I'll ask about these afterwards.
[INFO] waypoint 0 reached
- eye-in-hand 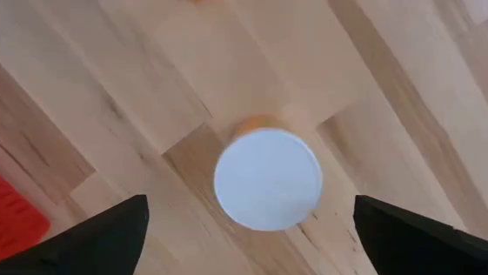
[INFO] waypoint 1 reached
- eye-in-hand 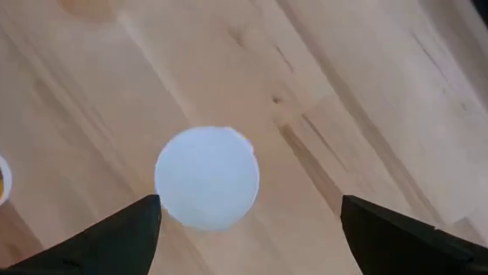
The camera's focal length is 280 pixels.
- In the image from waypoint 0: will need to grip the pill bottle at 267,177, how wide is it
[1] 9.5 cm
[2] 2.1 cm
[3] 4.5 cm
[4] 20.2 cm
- 3
